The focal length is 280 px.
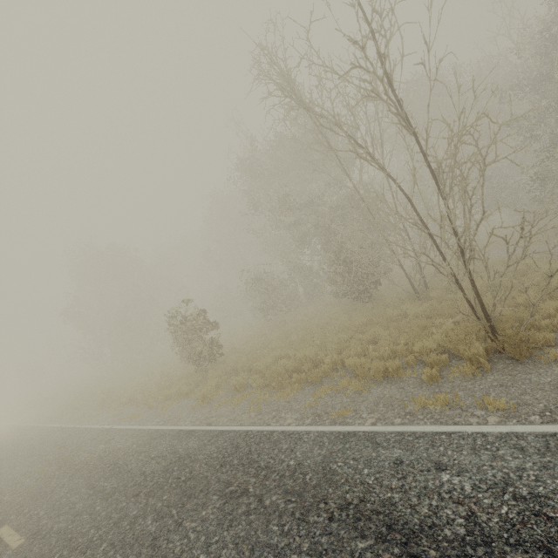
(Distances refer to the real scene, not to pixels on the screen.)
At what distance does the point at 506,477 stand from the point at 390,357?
187 inches

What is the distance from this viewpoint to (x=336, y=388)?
279 inches

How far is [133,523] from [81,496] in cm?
257

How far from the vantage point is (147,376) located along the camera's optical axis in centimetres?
1712

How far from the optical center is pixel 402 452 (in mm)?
4160

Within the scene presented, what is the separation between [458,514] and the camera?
2990 millimetres

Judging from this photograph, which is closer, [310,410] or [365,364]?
[310,410]

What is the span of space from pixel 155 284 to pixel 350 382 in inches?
1360

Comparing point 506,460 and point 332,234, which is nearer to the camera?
point 506,460

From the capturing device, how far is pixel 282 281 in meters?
22.3

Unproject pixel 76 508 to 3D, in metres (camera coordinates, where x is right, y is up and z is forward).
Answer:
(-4.21, -4.77, 5.79)

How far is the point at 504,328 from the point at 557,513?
4405 mm

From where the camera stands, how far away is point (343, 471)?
4.20m

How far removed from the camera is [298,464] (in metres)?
4.72

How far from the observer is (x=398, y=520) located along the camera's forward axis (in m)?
3.15

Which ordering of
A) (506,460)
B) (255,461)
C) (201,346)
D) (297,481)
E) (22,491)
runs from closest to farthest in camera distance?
1. (506,460)
2. (297,481)
3. (255,461)
4. (22,491)
5. (201,346)

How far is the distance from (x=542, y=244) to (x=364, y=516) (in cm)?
1861

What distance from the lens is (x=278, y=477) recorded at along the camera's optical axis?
15.0 feet

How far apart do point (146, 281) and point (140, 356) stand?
10.1 meters

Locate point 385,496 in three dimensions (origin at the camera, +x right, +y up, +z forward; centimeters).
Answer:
(135, -274, 352)

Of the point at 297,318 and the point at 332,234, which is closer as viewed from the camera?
the point at 332,234

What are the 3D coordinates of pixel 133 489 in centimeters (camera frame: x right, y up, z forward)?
(-298, -432, 572)

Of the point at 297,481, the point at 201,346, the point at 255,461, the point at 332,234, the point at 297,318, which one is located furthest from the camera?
the point at 297,318
